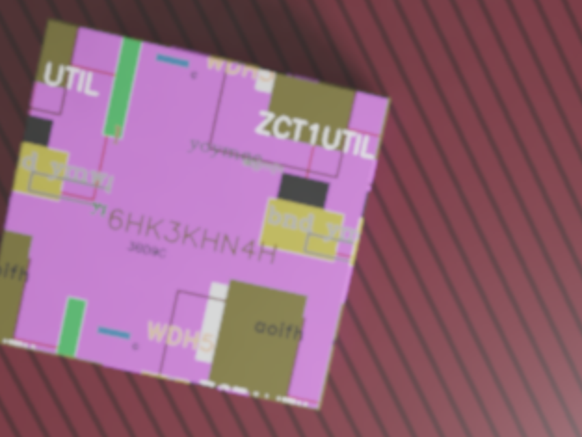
Distance (the box at [185, 214], pixel [276, 251]):
0.027 m
sensor-to-box at [185, 214] distance:
0.230 m
dist pixel [250, 45] to pixel [551, 196]:
0.109 m
camera depth of pixel [551, 196]:
0.252 m
pixel [250, 45] z distance from camera:
0.256 m
camera range to pixel [463, 339]:
0.259 m
pixel [276, 251] distance to camera:
0.229 m
distance from pixel [339, 229] to pixel [463, 339]:
0.065 m
